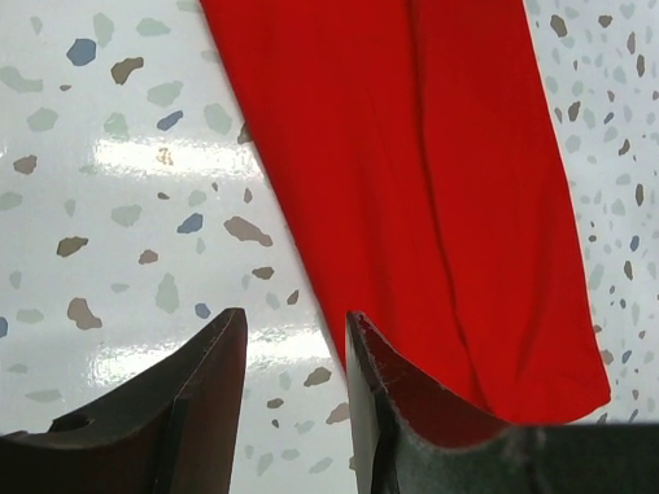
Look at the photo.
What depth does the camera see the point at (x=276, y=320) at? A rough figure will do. 0.31 metres
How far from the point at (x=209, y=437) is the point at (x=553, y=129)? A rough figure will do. 0.39 metres
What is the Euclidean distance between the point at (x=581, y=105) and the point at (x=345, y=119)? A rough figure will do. 0.24 metres
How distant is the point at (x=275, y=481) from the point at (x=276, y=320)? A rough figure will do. 0.10 metres
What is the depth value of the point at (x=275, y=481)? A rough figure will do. 0.31 metres
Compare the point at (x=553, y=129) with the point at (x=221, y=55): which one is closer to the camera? the point at (x=221, y=55)
